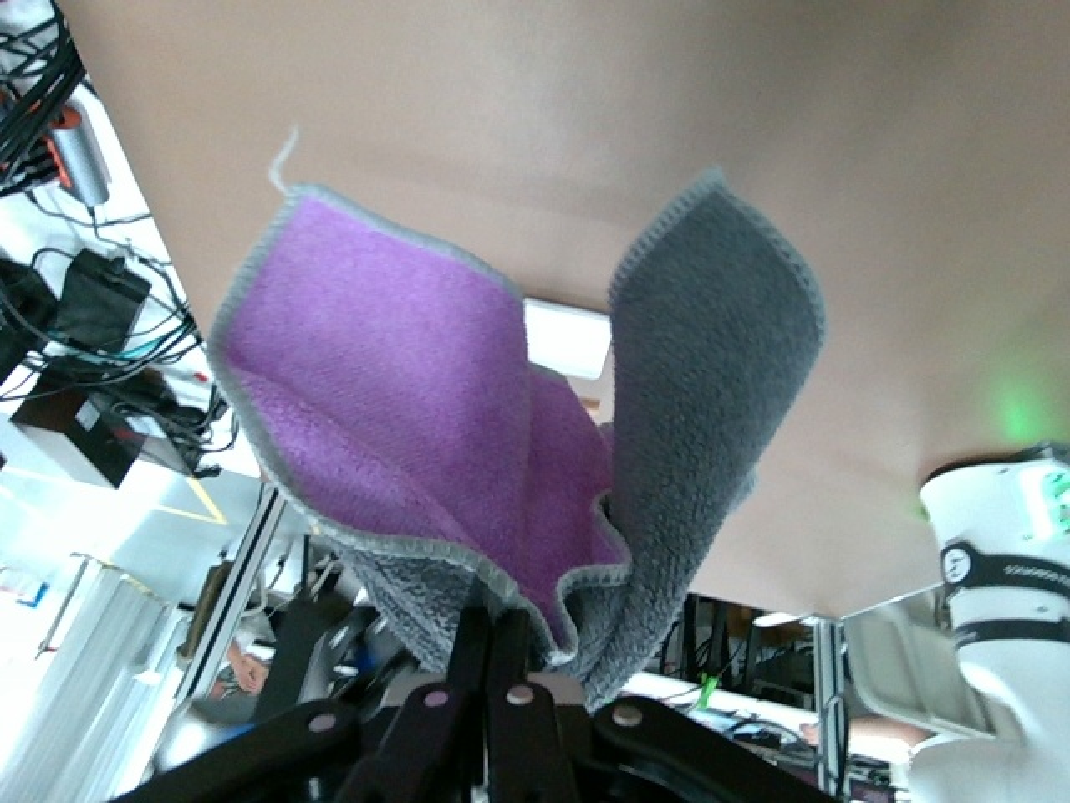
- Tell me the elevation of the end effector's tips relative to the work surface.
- The drop is 402 millimetres.
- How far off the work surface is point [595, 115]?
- It's 0 millimetres up.
